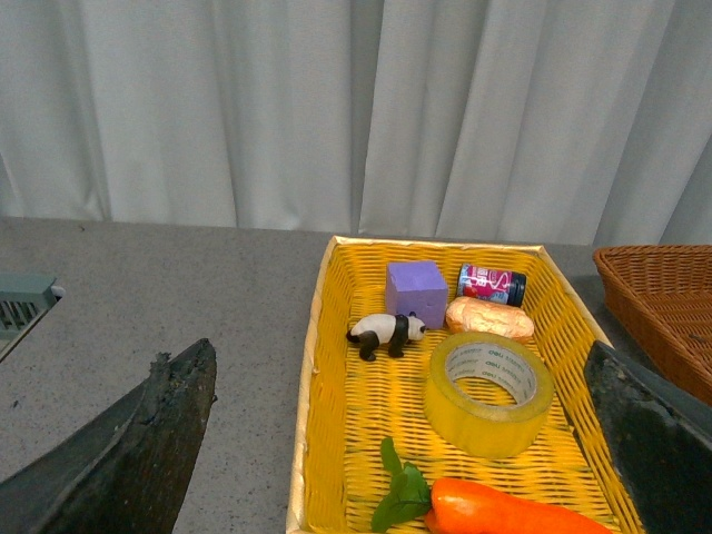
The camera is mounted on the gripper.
Depth-wise, along the approach, the tape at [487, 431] lies in front of the fingers by 0.17 meters.
For the arm to point straight at the tape, its up/down shift in the gripper's own frame is 0.23 meters down.
From the hand's current position, the tape is to the right.
